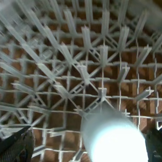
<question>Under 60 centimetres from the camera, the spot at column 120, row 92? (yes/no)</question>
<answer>yes</answer>
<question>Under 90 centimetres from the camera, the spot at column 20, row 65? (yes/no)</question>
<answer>yes</answer>
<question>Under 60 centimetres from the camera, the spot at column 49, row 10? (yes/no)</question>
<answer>yes</answer>
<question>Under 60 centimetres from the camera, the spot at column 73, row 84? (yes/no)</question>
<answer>yes</answer>
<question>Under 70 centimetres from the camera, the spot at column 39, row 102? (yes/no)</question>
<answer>yes</answer>
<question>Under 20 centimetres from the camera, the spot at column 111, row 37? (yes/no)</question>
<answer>no</answer>
